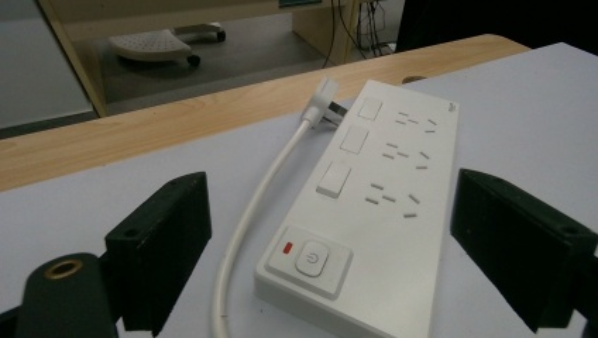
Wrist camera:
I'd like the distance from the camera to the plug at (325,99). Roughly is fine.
Roughly 0.25m
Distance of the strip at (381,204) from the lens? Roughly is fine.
Roughly 0.18m
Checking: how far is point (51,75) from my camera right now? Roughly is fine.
Roughly 1.07m
